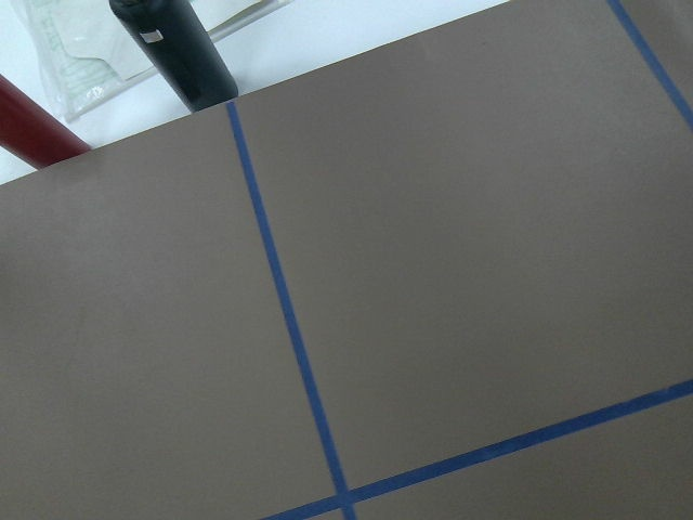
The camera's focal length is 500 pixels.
**Question:** What is the distance between the camera and pixel [407, 36]? No need to be exact. Write numbers in words.
**Answer:** Fifty-five centimetres

**Question:** the depth at pixel [82, 87]? No need to be exact. Write numbers in words.
**Answer:** Sixty-four centimetres

**Question:** Camera distance of pixel [440, 83]? No need to be exact. Write numbers in words.
**Answer:** Forty-eight centimetres

**Question:** Distance of pixel [184, 271] from the lens? No need to be exact. Write numbers in words.
**Answer:** Forty-seven centimetres

**Question:** What's the depth to pixel [167, 299]? No need to be exact. Write numbers in words.
**Answer:** Forty-six centimetres

**Question:** how about pixel [576, 236], is it farther than 62 centimetres from the camera
**Answer:** Nope

**Question:** At what distance from the camera does pixel [498, 208] appear? No need to be exact. Write numbers in words.
**Answer:** Forty-four centimetres

